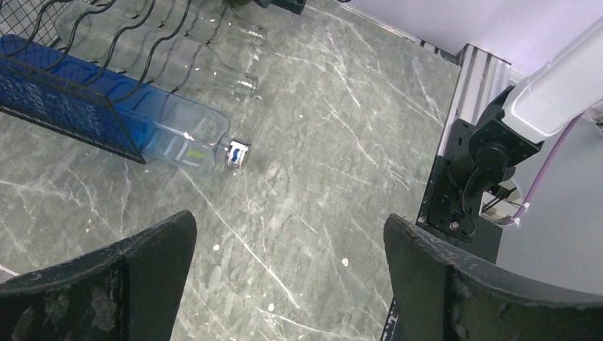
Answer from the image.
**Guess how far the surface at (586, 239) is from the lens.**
51.4 centimetres.

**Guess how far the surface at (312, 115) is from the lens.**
50.8 centimetres.

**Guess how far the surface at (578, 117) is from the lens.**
33.6 centimetres.

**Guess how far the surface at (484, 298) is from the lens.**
6.8 centimetres.

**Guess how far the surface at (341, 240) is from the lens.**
43.6 centimetres.

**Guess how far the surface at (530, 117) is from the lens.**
35.4 centimetres.

